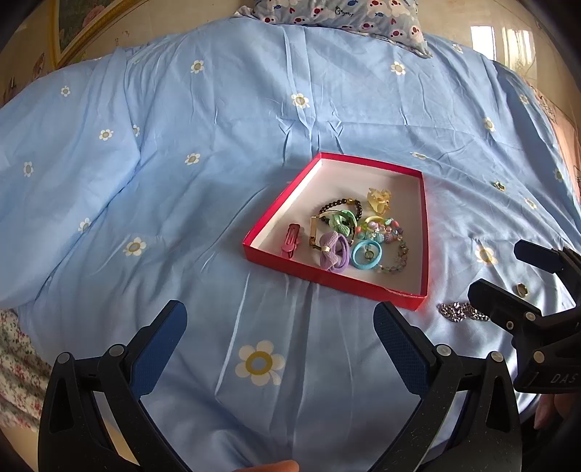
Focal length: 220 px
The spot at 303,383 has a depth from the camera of 16.2 cm.
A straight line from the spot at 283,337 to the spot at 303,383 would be 5.1 cm long.
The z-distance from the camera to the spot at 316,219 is 27.6 cm.
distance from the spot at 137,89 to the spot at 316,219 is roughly 75.9 cm
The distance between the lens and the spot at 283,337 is 20.0 cm.
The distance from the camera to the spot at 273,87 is 47.7 cm.
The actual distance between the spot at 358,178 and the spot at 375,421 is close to 37.8 cm.
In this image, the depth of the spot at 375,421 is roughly 12.3 cm.
